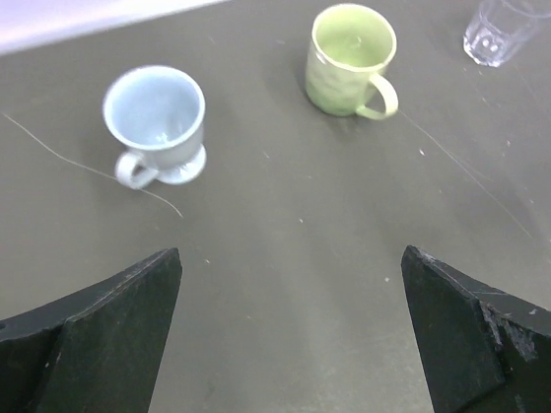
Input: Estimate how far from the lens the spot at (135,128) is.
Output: Its depth is about 376 millimetres.
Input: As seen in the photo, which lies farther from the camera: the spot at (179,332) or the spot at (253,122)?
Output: The spot at (253,122) is the more distant one.
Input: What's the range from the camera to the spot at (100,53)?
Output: Somewhere near 476 millimetres.
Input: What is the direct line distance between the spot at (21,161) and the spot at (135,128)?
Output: Roughly 147 millimetres.
